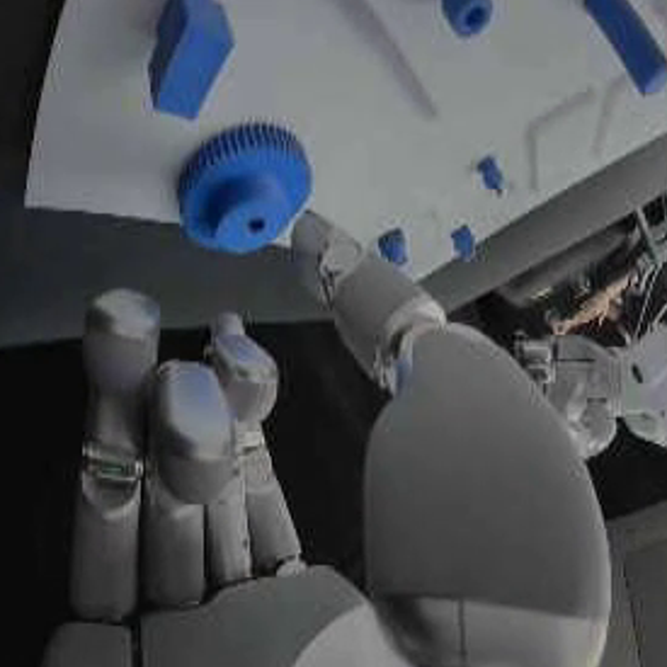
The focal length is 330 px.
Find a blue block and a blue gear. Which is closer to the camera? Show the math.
Blue block: pixel (190, 47), depth: about 5.5 cm
Blue gear: pixel (243, 187), depth: about 12.1 cm
Comparison: 5.5 < 12.1
Answer: blue block
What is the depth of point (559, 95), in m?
0.13
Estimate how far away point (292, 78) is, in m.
0.10
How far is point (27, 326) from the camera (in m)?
0.17
